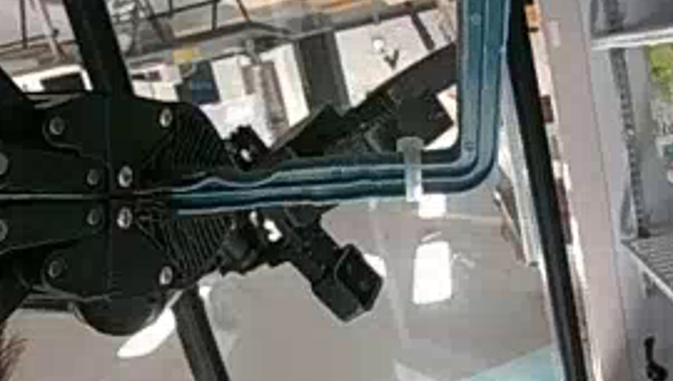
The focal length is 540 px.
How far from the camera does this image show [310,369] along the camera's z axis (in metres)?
0.775

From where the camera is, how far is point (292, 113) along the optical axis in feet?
2.451

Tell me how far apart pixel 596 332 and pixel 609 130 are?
30.9 centimetres

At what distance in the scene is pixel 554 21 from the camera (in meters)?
0.724

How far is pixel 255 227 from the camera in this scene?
0.450 m

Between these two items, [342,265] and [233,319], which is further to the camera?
[233,319]

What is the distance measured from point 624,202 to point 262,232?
552mm

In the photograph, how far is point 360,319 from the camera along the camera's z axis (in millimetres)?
776

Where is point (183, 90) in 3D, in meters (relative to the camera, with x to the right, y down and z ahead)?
(-0.196, -0.130, 0.732)

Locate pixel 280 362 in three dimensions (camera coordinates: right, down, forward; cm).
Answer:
(-7.6, 24.2, 76.9)

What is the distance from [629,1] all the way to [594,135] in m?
0.186

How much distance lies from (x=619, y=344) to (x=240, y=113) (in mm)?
658

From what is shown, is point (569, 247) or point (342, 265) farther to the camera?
point (569, 247)

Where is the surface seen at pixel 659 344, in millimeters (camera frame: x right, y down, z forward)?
(484, 233, 755)

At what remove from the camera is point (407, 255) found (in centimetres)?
77.3

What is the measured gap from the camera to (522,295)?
80.0 cm

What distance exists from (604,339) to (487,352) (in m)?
0.181

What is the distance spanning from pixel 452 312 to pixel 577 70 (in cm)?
39.5

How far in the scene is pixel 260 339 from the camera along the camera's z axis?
761 millimetres

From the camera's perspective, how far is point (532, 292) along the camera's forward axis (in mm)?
801
